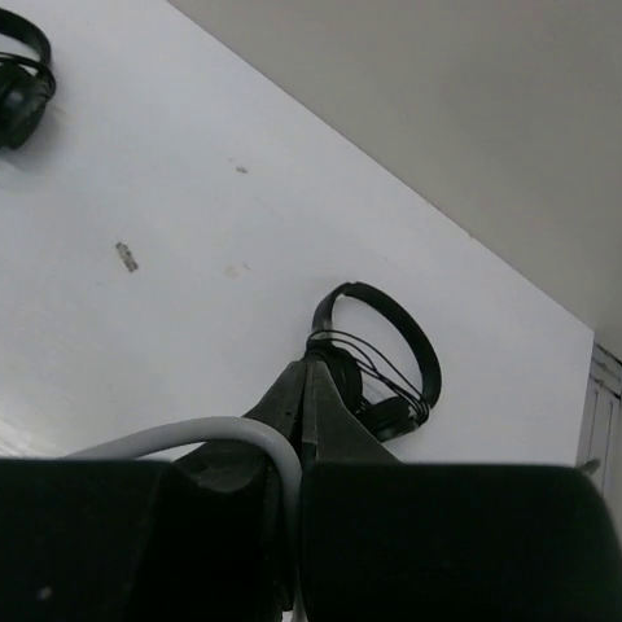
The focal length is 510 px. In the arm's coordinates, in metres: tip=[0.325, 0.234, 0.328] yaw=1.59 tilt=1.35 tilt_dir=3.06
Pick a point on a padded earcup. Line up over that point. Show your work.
Padded earcup: at (11, 100)
Spot straight below the gripper: (162, 489)
Offset right in the picture ≈ -0.171 m
Offset up in the picture ≈ 0.281 m
Picture right, in the arm's axes = (cos(yaw), sin(yaw)) = (cos(1.59), sin(1.59)) = (-0.019, 1.000)
Picture up, in the arm's axes = (-sin(yaw), cos(yaw)) = (-1.000, -0.019)
Move = offset right × picture right + offset up × picture up = -0.171 × (-0.019, 1.000) + 0.281 × (-1.000, -0.019) = (-0.278, -0.176) m
Target = tip + move = (0.325, 0.234) + (-0.278, -0.176) = (0.047, 0.058) m
Length of the move = √((-0.278)² + (-0.176)²) = 0.329 m
Lined up before the move (within 0.02 m)? 0.329 ≥ 0.02, so no
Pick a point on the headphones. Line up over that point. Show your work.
Headphones: at (402, 414)
Spot straight below the gripper: (162, 489)
Offset right in the picture ≈ 0.193 m
Offset up in the picture ≈ 0.069 m
Picture right, in the arm's axes = (cos(yaw), sin(yaw)) = (cos(1.59), sin(1.59)) = (-0.019, 1.000)
Picture up, in the arm's axes = (-sin(yaw), cos(yaw)) = (-1.000, -0.019)
Move = offset right × picture right + offset up × picture up = 0.193 × (-0.019, 1.000) + 0.069 × (-1.000, -0.019) = (-0.073, 0.192) m
Target = tip + move = (0.325, 0.234) + (-0.073, 0.192) = (0.252, 0.426) m
Length of the move = √((-0.073)² + 0.192²) = 0.205 m
Lined up before the move (within 0.02 m)? 0.205 ≥ 0.02, so no
